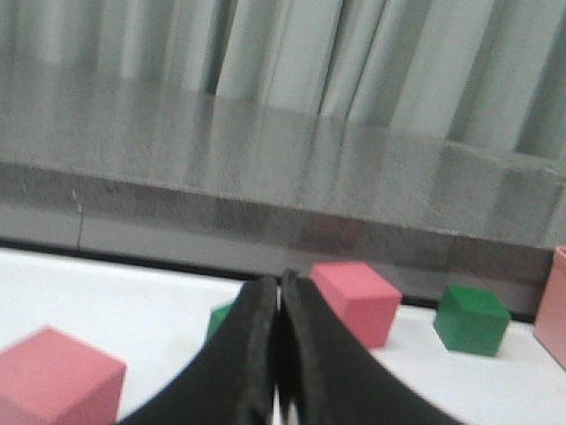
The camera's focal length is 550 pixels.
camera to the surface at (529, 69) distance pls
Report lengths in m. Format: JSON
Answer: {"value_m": 1.234}
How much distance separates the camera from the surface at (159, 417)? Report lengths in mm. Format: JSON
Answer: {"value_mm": 65}
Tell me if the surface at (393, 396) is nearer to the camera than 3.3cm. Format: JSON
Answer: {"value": false}
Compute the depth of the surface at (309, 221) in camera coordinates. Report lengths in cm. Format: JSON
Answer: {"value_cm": 55.3}
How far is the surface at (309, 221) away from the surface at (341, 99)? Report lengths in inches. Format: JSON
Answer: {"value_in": 27.7}
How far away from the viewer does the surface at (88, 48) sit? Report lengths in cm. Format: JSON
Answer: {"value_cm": 113.7}
